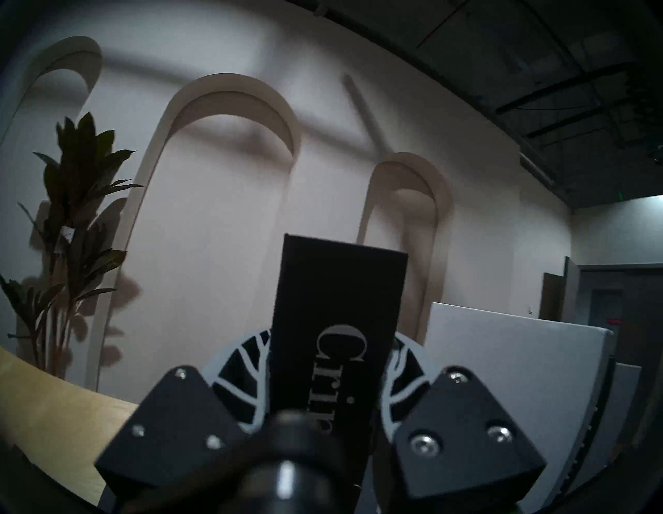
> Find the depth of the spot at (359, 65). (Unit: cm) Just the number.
168.7
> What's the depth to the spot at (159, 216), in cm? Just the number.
135.7
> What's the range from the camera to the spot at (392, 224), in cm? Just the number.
194.8
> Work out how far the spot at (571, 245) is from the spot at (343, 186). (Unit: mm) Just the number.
3776
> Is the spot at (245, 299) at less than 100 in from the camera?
Yep.
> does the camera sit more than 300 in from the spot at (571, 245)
Nope.
